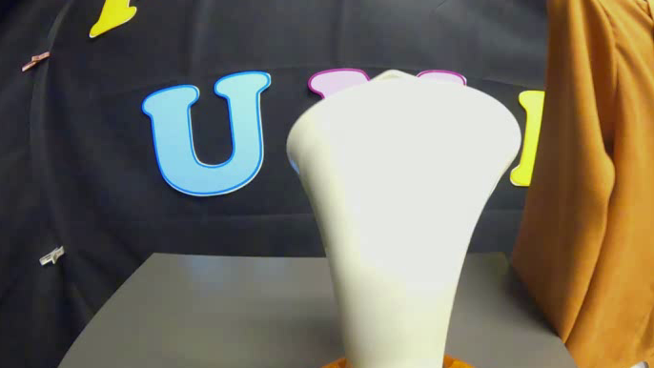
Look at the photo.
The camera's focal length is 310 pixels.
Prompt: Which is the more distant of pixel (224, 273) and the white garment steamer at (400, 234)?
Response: pixel (224, 273)

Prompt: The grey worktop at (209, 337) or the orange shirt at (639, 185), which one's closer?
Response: orange shirt

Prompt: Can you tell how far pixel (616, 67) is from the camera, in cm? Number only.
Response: 14.8

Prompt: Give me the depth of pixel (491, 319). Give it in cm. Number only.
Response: 24.0

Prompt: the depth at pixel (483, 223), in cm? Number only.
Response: 75.2

